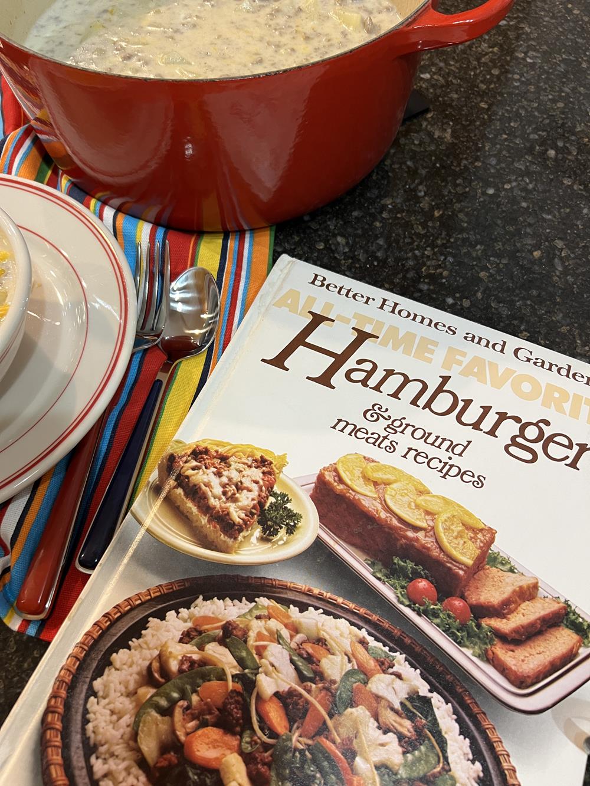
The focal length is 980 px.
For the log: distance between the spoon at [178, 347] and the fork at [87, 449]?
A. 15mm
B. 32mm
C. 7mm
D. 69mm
D
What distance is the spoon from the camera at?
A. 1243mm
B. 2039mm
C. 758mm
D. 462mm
D
